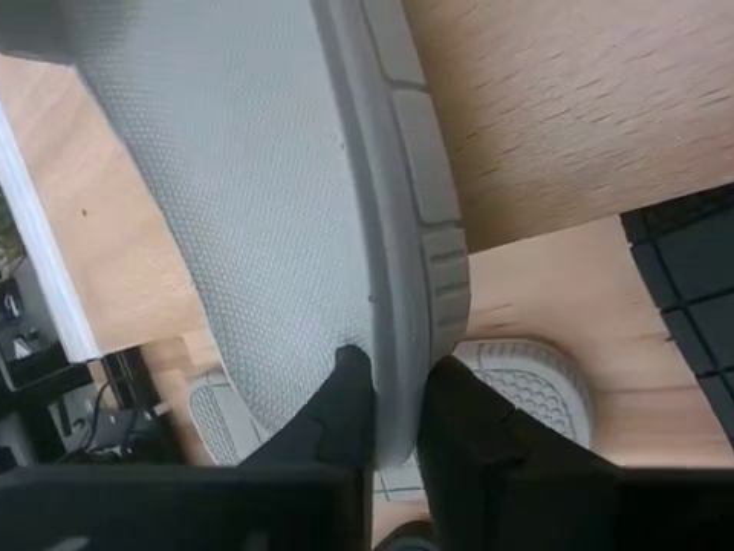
**Question:** How far off is the light grey rubber slide sandal at pixel (251, 199) from pixel (425, 46)? Roughly is fine. Answer in a sentence.
**Answer:** The actual distance between pixel (425, 46) and the light grey rubber slide sandal at pixel (251, 199) is close to 53 mm.

**Question:** distance between pixel (473, 508) and pixel (297, 205)? Roughly is fine. Answer in a sentence.
**Answer:** In the real scene, pixel (473, 508) and pixel (297, 205) are separated by 72 mm, point to point.

**Question:** Quick one: depth of the light grey rubber slide sandal at pixel (251, 199)? Roughly is fine. Answer in a sentence.
**Answer:** The photo places the light grey rubber slide sandal at pixel (251, 199) at a depth of 121 mm.

**Question:** Estimate the distance between the camera and pixel (297, 205). Roughly is fine. Answer in a sentence.
**Answer:** Relative to the camera, pixel (297, 205) sits at a depth of 113 mm.

